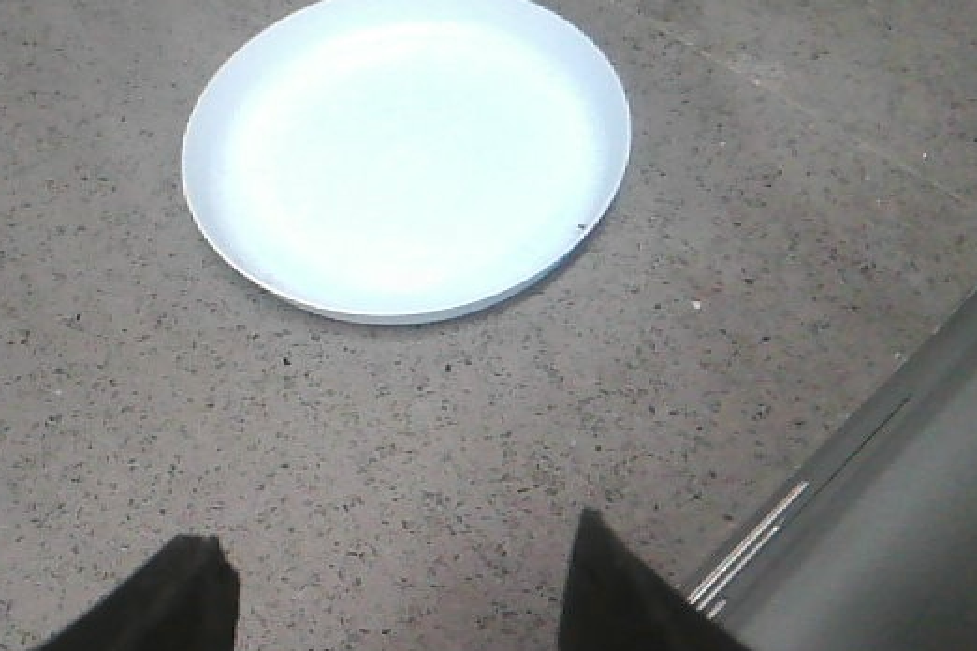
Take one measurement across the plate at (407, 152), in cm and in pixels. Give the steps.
Actual size: about 18.2 cm
Edge pixels: (180, 156), (629, 156)
Size in pixels = 629 - 180 = 449 px
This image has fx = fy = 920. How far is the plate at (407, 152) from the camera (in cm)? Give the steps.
Depth = focal length * actual size / size in pixels = 920 * 18.2 / 449 = 37.3 cm
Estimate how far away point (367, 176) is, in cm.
38.6
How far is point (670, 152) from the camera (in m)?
0.38
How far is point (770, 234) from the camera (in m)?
0.35
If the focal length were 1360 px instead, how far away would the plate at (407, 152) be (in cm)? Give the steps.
Depth = focal length * actual size / size in pixels = 1360 * 18.2 / 449 = 55.1 cm
